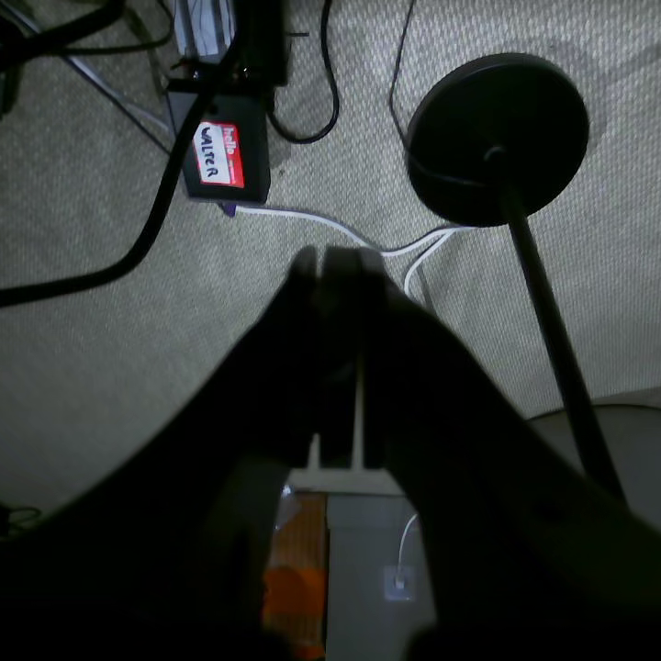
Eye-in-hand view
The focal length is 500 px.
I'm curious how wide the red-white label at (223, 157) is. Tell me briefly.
roughly 4.8 cm

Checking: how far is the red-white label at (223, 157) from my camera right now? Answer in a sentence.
I'd say 51.7 cm.

